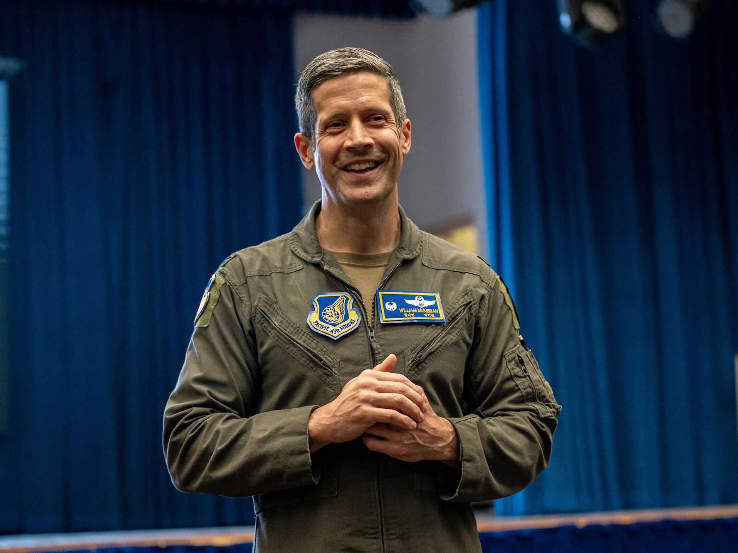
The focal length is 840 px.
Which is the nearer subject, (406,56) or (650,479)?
(650,479)

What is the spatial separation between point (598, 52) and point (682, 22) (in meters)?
1.28

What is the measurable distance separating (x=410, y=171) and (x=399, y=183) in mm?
203

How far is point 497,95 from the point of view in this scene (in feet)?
16.6

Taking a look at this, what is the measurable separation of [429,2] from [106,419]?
2833 millimetres

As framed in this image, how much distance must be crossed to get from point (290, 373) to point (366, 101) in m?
0.46

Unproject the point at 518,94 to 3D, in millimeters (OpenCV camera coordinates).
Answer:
(900, -1093, 5026)

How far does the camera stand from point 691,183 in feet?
17.5

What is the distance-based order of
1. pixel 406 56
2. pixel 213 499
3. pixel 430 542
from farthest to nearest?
1. pixel 406 56
2. pixel 213 499
3. pixel 430 542

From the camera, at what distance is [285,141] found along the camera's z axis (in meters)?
5.18

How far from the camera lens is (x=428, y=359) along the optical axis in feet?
4.44

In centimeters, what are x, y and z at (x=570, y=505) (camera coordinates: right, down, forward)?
(115, 130, 476)

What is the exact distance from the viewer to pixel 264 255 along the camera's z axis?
1.44 metres

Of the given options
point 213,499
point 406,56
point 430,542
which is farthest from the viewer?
point 406,56

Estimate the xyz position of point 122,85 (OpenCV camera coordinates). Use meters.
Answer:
(-1.46, -1.14, 4.99)

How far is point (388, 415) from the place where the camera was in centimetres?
119

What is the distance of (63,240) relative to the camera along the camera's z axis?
478cm

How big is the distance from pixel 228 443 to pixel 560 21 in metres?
4.23

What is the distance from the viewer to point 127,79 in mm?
5001

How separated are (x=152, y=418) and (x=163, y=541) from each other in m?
1.52

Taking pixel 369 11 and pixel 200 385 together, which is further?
pixel 369 11

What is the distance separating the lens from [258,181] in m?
5.15

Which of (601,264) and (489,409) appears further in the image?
(601,264)
